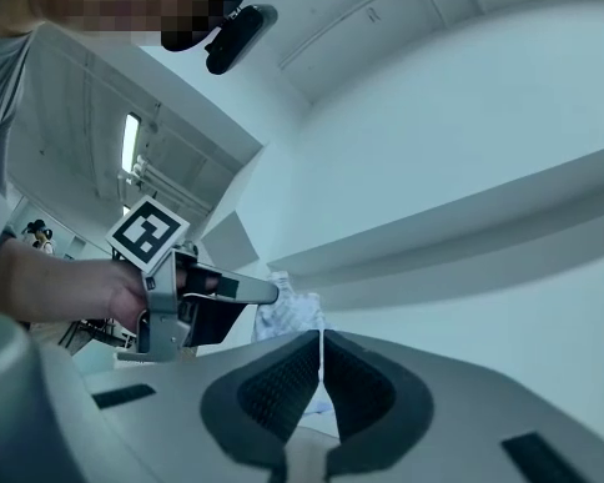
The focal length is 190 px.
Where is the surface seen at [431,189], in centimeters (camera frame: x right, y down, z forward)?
(26.3, -10.9, 32.6)

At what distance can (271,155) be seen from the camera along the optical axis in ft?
2.835

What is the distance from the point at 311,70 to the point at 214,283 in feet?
5.800

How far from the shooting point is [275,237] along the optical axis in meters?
0.709

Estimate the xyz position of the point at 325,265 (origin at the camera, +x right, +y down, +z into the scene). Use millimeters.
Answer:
(74, 77, 604)

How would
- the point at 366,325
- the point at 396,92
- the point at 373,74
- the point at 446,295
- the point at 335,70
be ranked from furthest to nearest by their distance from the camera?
the point at 335,70 → the point at 373,74 → the point at 396,92 → the point at 366,325 → the point at 446,295

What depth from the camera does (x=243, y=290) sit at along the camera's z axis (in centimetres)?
20.5

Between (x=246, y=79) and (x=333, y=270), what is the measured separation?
1285mm

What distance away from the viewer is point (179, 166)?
247.7 centimetres

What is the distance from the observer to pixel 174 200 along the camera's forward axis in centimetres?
250.6

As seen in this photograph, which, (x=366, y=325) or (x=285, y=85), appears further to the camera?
(x=285, y=85)

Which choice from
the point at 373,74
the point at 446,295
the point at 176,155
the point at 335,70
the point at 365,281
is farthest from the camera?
the point at 176,155

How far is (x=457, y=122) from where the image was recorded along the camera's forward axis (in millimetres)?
335

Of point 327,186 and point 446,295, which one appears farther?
point 327,186

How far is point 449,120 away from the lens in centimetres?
35.6

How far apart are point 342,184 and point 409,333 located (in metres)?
0.457

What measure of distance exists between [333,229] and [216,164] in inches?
93.65

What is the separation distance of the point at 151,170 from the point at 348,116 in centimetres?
269.7

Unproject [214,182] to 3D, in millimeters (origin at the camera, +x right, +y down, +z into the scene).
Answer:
(-1288, -846, 2581)

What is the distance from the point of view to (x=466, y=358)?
25.6 centimetres

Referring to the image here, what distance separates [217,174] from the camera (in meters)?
2.437

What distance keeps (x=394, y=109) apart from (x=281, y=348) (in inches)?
31.52

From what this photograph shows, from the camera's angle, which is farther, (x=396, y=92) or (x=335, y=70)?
(x=335, y=70)
